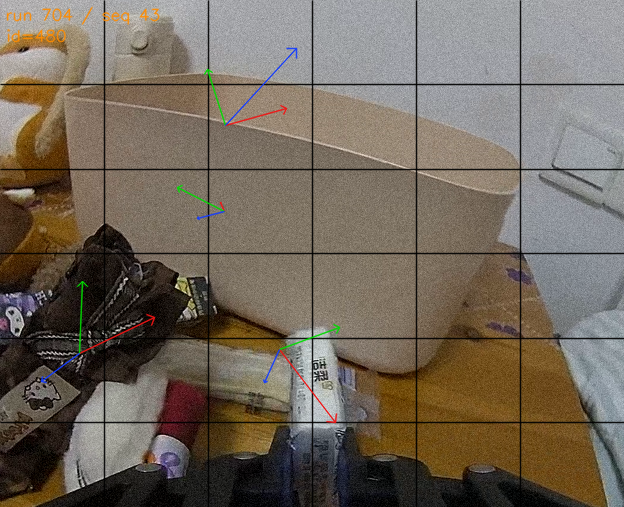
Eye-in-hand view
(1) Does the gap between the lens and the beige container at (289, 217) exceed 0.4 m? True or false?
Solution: False
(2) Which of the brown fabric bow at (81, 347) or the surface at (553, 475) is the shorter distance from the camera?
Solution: The brown fabric bow at (81, 347)
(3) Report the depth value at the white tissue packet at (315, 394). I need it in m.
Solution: 0.124 m
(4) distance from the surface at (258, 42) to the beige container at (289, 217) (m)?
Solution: 0.336 m
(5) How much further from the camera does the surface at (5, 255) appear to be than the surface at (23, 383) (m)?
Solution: 0.081 m
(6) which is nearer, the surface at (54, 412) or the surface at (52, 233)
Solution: The surface at (54, 412)
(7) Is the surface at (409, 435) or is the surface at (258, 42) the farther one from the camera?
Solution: The surface at (258, 42)
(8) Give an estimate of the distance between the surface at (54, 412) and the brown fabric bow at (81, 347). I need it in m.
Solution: 0.030 m
